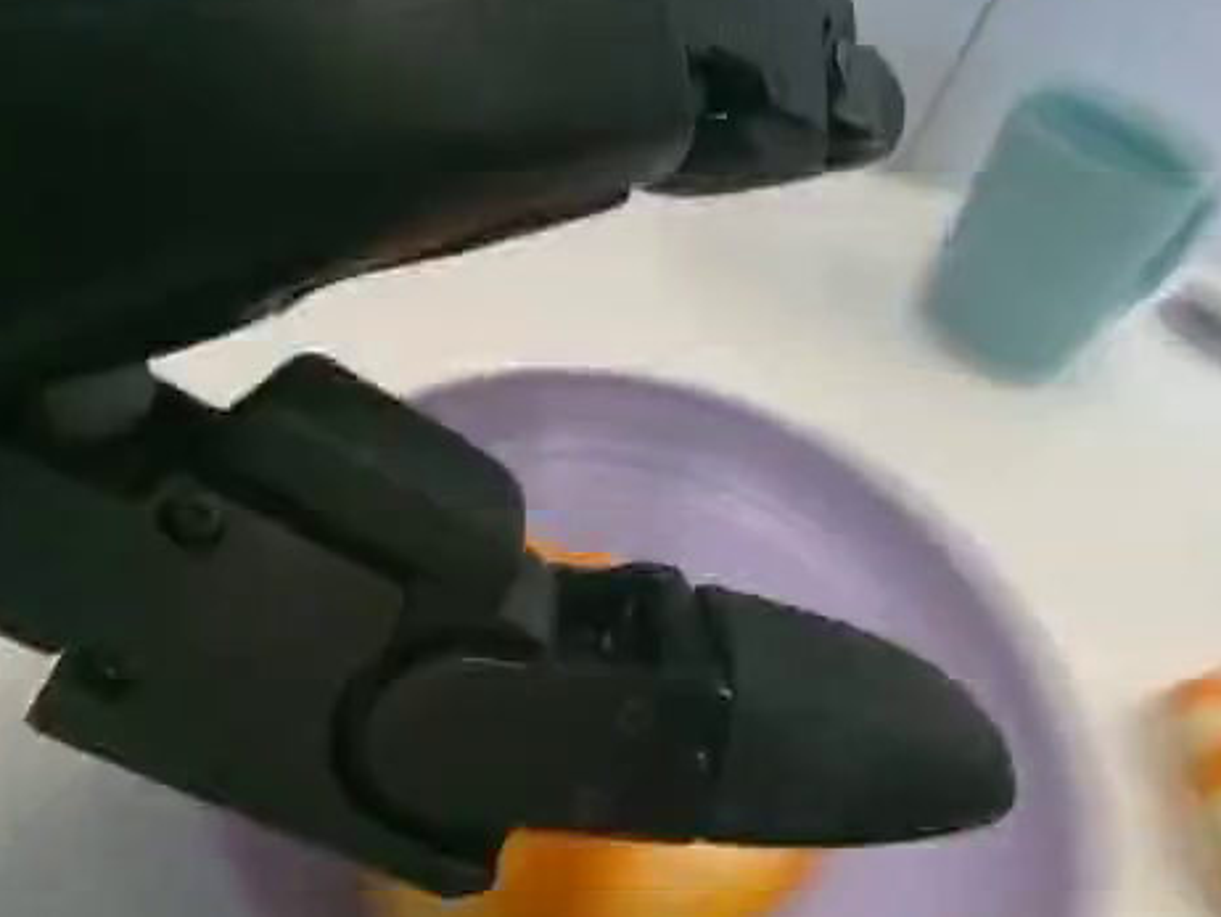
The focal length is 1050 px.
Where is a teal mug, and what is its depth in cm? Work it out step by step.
Position in the image: (1066, 228)
Opposite edges: (971, 361), (1148, 114)
Size in the image = √((1148 − 971)² + (361 − 114)²) = 304 px
Real size ≈ 10.6 cm
Distance from the camera = focal length × real size / size in the image = 1050 × 10.6 / 304 = 36.6 cm
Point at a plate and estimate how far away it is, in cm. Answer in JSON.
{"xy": [934, 574], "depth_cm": 28.0}
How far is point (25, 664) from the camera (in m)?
0.22
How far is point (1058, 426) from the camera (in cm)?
37.7
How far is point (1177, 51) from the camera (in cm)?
48.0
